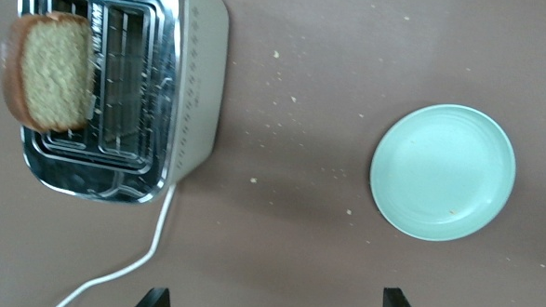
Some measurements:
In your own frame, how far and which ways do you need to move to touch the pale mint-green plate located at x=443, y=168?
a. 214 mm right / 17 mm up / 355 mm forward
b. 214 mm left / 17 mm up / 355 mm forward
=> a. 214 mm right / 17 mm up / 355 mm forward
Along the approach axis only, how far from the fingertips to the bread slice located at x=48, y=64?
a. 269 mm
b. 159 mm
=> b. 159 mm
How far should you strafe to line up with the bread slice located at x=48, y=64?
a. 209 mm right
b. 209 mm left
=> b. 209 mm left
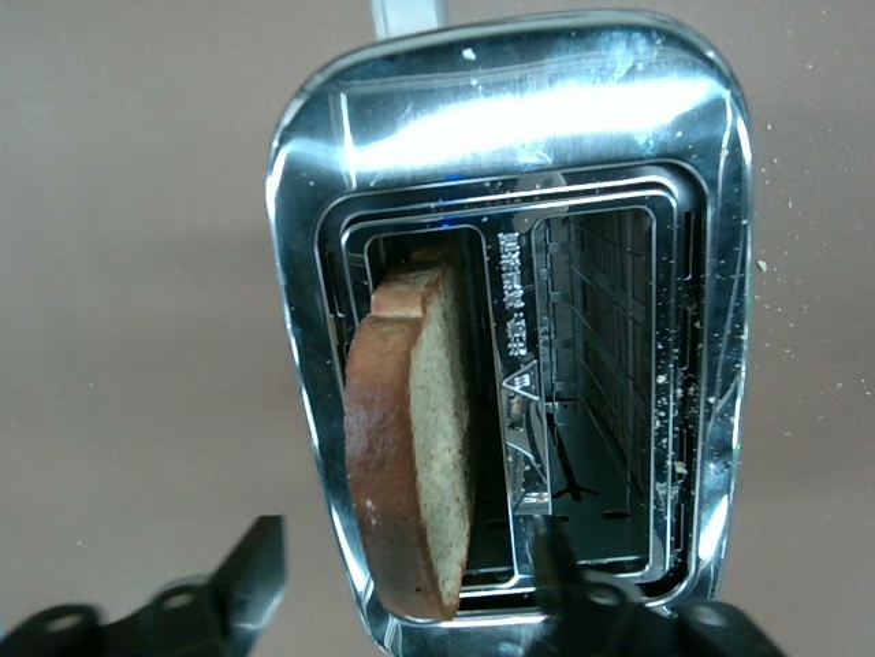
In your own frame, how far and which ways do you need to move to touch the toaster located at x=572, y=147?
a. 48 mm left / 117 mm up / 2 mm back
b. 48 mm left / 117 mm down / 2 mm back
c. 48 mm right / 117 mm up / 2 mm back
d. 48 mm right / 117 mm down / 2 mm back
=> c. 48 mm right / 117 mm up / 2 mm back
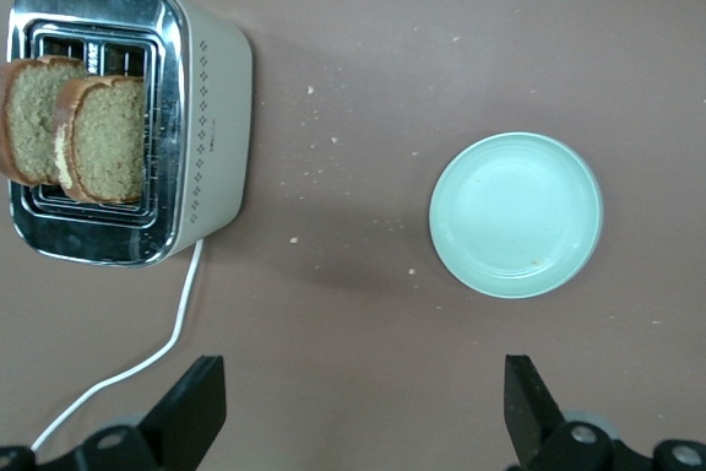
In your own frame, how far and which ways do you need to move to touch the pale mint-green plate located at x=516, y=204?
a. 154 mm left / 4 mm up / 407 mm forward
b. 154 mm right / 4 mm up / 407 mm forward
=> b. 154 mm right / 4 mm up / 407 mm forward
